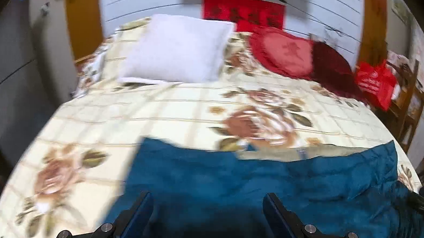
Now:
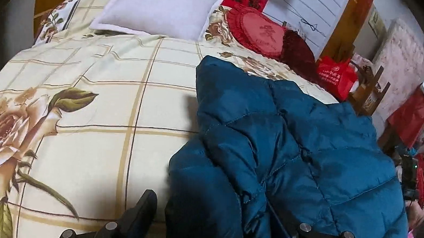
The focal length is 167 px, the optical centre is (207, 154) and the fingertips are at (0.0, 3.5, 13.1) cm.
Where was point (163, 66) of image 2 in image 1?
[163, 124]
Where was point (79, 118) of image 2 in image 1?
[97, 172]
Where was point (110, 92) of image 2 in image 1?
[118, 153]
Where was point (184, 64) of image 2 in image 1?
[181, 119]
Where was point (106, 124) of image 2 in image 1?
[110, 177]
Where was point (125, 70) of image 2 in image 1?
[133, 131]
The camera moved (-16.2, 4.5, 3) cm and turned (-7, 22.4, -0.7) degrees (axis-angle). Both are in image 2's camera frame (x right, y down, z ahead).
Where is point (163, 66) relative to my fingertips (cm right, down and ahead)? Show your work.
Same point in image 1: (163, 124)
Lens distortion: large, but it mostly cancels out here
Without the rotation = (163, 124) rotated by (7, -22.4, 0.7) degrees = (78, 92)
Shift in x = 78 - 163 = -85 px
Pixels from centre = 78 - 207 = -129 px
Depth = (focal length × move right - pixels from centre × move ahead) / shift = (167 × (-16.2) - (-129) × 3) / (-85) = (-2705.4 - (-387)) / (-85) = -2318.4 / (-85) = 27.3 cm
Right of the camera ≈ -8.2 cm
Down from the camera ≈ -16.3 cm
Offset = (right, down, depth) - fingertips = (-8.2, -16.3, 27.3) - (0.0, 3.5, 13.1) = (-8.2, -19.8, 14.2) cm
Between the fingers? no
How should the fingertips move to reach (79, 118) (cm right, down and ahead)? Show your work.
Same point in image 1: (97, 172)
Lens distortion: too large to triangulate
Depth ≈ 14.4 cm
Right of the camera ≈ -14.3 cm
Down from the camera ≈ -4.0 cm
Offset = (right, down, depth) - fingertips = (-14.3, -4.0, 14.4) - (0.0, 3.5, 13.1) = (-14.3, -7.5, 1.3) cm
Between the fingers? no
